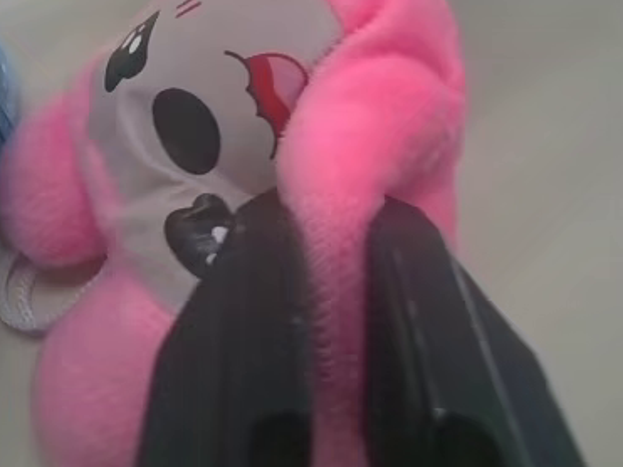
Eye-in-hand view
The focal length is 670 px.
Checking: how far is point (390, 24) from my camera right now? Maybe 9.7 cm.
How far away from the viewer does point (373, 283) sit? The depth is 7.4 cm.
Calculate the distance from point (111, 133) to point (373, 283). That's roughly 6.2 cm.
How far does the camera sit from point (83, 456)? Maybe 11.0 cm.
